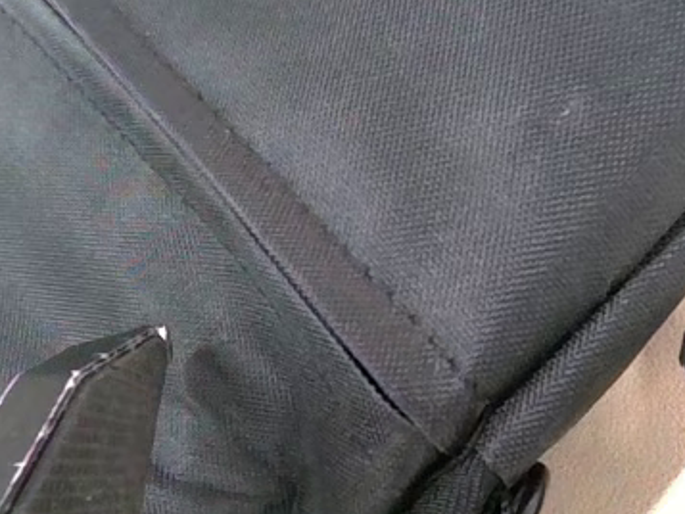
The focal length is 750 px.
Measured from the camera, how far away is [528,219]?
9.4 cm

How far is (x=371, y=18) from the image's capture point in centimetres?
10.9

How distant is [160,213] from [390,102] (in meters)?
0.04

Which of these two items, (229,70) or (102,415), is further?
(229,70)

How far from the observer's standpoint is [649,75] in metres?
0.10

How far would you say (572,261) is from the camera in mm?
92

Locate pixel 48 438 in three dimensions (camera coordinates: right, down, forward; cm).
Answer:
(-2.6, 1.6, 6.7)

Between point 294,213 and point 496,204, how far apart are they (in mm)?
27

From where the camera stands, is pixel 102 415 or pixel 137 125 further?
pixel 137 125

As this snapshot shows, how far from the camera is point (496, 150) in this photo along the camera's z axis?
98mm

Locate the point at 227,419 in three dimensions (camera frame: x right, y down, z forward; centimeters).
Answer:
(-1.6, 2.3, 10.5)

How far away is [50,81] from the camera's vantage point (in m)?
0.13

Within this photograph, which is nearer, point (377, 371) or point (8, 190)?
point (377, 371)

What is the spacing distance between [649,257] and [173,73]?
0.244ft

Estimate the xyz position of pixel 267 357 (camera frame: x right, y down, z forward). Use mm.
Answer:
(-10, 14, 102)

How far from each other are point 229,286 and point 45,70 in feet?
0.19

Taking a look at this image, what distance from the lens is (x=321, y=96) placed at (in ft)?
0.36

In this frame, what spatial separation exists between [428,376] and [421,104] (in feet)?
0.12

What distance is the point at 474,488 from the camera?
0.09 metres

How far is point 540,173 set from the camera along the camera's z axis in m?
0.10

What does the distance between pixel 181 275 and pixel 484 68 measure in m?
0.05
